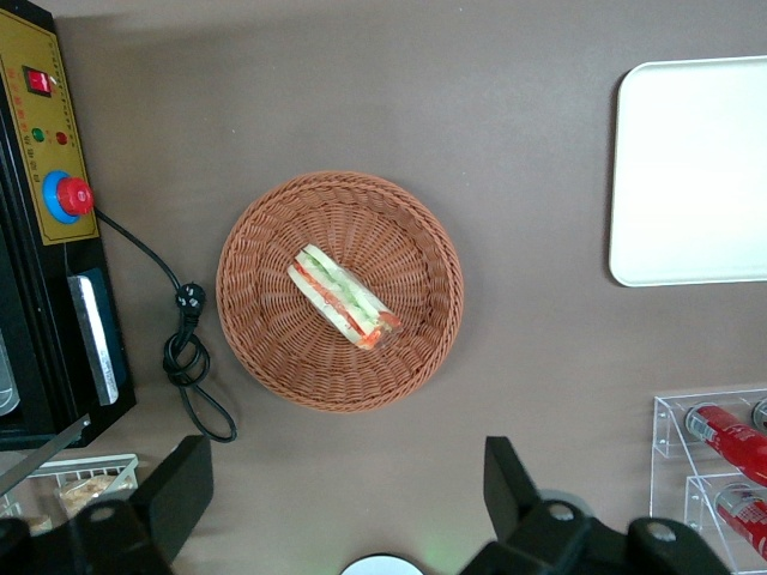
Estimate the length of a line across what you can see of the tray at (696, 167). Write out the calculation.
Physical span ≈ 26.8 cm
Edge pixels: (687, 60), (687, 284)
Span in the image = 284 - 60 = 224 px
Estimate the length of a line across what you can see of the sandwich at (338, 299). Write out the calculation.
Physical span ≈ 5.2 cm
Edge pixels: (324, 315), (357, 280)
Span in the image = √((357 - 324)² + (315 - 280)²) = 48 px
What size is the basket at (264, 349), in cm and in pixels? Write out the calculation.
Physical span ≈ 28.9 cm
Edge pixels: (217, 292), (463, 292)
Span in the image = 463 - 217 = 246 px
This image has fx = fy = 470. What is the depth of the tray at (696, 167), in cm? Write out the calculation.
Depth = focal length · physical span / span in the image = 470 · 26.8 / 224 = 56.2 cm
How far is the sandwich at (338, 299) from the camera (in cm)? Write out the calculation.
Depth = focal length · physical span / span in the image = 470 · 5.2 / 48 = 50.9 cm
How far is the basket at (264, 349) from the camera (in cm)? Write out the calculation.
Depth = focal length · physical span / span in the image = 470 · 28.9 / 246 = 55.2 cm
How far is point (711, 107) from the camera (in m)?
0.548
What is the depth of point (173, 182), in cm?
57.5
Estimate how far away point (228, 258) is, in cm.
53.7
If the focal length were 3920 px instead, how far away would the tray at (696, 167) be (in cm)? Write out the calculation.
Depth = focal length · physical span / span in the image = 3920 · 26.8 / 224 = 469.0 cm
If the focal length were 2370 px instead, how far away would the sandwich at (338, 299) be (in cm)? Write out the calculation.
Depth = focal length · physical span / span in the image = 2370 · 5.2 / 48 = 256.8 cm
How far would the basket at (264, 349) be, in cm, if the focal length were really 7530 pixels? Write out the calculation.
Depth = focal length · physical span / span in the image = 7530 · 28.9 / 246 = 884.6 cm
